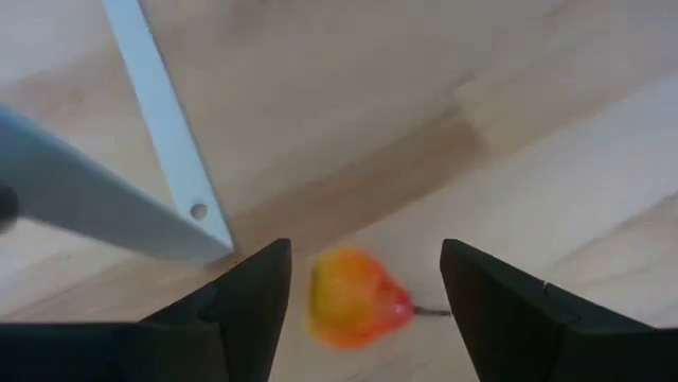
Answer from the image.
the small orange-yellow fruit at (353, 301) depth (centimetres):
10.3
the point at (48, 312)/the point at (57, 73) farther from lens:
point at (57, 73)
more distant of the point at (196, 277) / the point at (539, 324):
point at (196, 277)
range to the point at (501, 279) (centimetres):
7.6
depth to the point at (430, 358) (centimetres):
11.7
